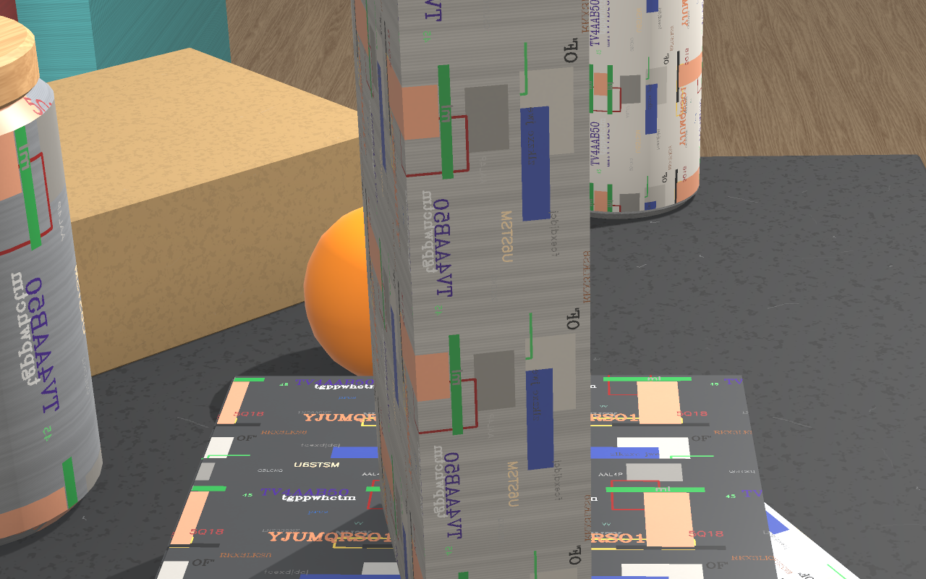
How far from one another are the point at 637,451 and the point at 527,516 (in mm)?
120

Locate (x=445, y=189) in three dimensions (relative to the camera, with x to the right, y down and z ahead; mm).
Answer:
(-3, -20, 350)

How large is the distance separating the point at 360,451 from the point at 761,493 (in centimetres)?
11.2

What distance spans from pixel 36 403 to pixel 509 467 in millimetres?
221

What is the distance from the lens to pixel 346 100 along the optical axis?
2964mm

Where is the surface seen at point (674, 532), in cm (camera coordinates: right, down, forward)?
(5.4, 6.2, 46.0)

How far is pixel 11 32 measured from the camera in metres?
0.539

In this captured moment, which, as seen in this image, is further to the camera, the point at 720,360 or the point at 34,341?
the point at 720,360

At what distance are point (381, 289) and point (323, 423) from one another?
11.1 cm

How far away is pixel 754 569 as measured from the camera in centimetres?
44.3

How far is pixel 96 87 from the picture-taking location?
784 millimetres

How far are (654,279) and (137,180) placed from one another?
0.695 ft

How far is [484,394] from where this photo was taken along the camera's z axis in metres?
0.370

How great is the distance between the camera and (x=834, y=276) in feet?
2.390

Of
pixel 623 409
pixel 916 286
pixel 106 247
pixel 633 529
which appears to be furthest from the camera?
pixel 916 286

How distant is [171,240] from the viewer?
0.672 meters

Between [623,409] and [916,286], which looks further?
[916,286]

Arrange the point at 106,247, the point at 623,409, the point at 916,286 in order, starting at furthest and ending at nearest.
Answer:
the point at 916,286, the point at 106,247, the point at 623,409

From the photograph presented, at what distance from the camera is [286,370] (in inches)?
26.30

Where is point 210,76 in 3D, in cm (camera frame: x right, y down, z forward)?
(-11.2, -9.4, 79.3)

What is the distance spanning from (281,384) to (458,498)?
0.570ft

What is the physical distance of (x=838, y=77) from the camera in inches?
117.72

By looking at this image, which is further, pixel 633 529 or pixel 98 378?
pixel 98 378
